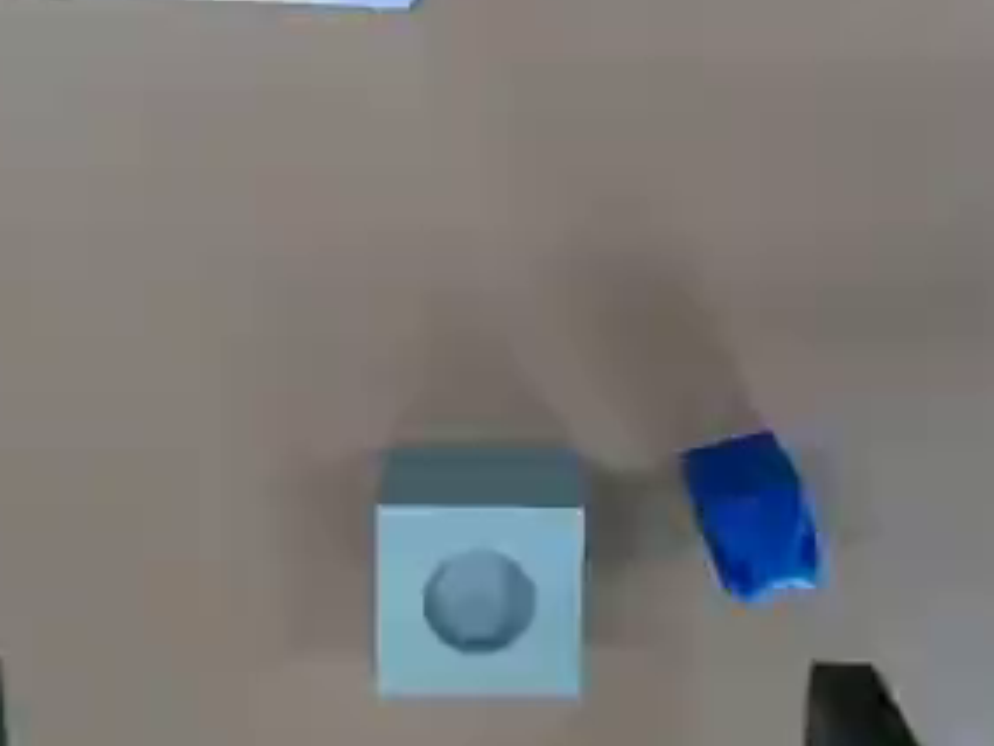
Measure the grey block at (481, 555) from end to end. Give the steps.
Actual span ~ 10.9 cm
Endpoints: (481, 450), (481, 695)
Span in the image = 695 - 450 = 245 px
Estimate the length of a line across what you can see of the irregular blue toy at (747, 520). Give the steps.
Actual span ~ 4.6 cm
Endpoints: (705, 535), (805, 501)
Span in the image = sqrt((805 - 705)**2 + (535 - 501)**2) = 106 px
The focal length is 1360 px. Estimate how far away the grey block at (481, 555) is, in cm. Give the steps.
Distance = focal length * actual span / span in the image = 1360 * 10.9 / 245 = 60.5 cm
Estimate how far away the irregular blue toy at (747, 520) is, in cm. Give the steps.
Distance = focal length * actual span / span in the image = 1360 * 4.6 / 106 = 59.0 cm
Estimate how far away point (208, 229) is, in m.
0.638
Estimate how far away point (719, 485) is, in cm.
62.4
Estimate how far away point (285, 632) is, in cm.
68.0
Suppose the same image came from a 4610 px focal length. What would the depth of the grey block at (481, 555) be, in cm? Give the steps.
Distance = focal length * actual span / span in the image = 4610 * 10.9 / 245 = 205.1 cm
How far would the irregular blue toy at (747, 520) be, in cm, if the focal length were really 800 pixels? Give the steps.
Distance = focal length * actual span / span in the image = 800 * 4.6 / 106 = 34.7 cm
